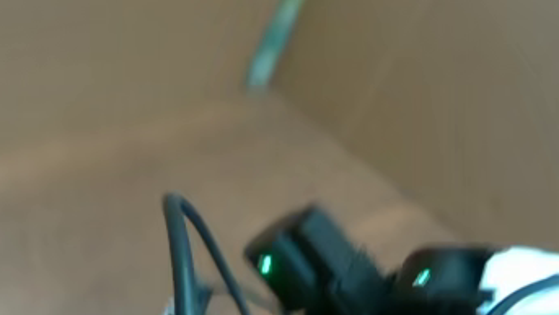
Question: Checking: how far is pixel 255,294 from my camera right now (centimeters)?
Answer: 68.6 centimeters

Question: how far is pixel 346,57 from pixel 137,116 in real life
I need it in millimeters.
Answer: 417 millimeters

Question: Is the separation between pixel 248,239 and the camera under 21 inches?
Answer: No

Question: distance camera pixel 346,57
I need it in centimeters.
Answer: 104.9 centimeters

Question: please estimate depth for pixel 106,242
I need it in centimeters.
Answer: 65.2 centimeters

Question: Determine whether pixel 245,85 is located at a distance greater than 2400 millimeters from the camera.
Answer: No

